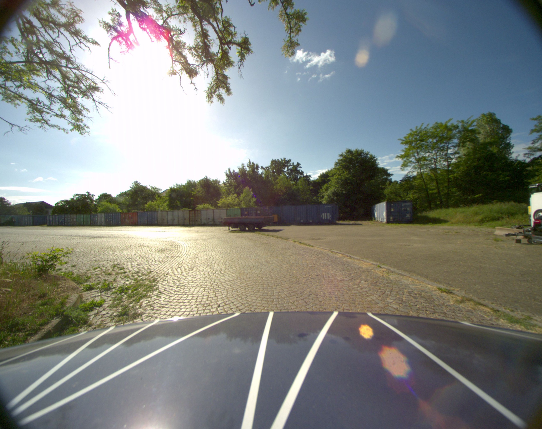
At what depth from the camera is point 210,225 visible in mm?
29188

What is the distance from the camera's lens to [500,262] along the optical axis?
19.3 feet

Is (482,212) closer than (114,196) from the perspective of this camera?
Yes

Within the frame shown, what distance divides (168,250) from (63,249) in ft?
18.0

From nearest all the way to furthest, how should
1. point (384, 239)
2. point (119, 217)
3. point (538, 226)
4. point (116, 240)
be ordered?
point (538, 226) → point (384, 239) → point (116, 240) → point (119, 217)

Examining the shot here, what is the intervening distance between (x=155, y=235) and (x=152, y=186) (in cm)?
6365

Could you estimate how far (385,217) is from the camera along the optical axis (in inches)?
880

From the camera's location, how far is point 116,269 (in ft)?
20.6

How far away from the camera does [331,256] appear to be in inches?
296

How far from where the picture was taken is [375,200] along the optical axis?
37.2 m

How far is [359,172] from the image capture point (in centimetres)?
3501

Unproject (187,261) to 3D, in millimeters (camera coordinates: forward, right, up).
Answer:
(7187, -3181, -1686)

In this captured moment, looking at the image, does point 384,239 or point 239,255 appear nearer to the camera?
point 239,255

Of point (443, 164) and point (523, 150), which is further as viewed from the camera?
point (443, 164)

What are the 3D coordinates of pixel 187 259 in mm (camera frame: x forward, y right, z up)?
(7596, -3390, -1694)

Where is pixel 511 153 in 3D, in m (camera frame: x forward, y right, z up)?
(60.06, 75.68, 19.92)

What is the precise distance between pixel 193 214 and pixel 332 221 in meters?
21.9

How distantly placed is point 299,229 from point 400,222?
1155 centimetres

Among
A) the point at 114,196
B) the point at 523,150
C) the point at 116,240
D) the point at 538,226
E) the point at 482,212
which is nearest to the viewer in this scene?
the point at 538,226

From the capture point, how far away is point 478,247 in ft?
27.1

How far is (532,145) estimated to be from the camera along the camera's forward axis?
76.8 feet

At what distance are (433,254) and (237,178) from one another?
42713 millimetres

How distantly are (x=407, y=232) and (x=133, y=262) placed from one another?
17.0 m
